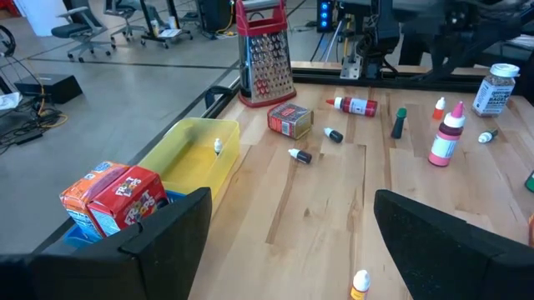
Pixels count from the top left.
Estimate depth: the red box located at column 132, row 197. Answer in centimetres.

30.2 cm

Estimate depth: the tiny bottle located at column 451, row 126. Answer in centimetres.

38.7 cm

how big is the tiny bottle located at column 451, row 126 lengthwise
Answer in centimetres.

10.0 cm

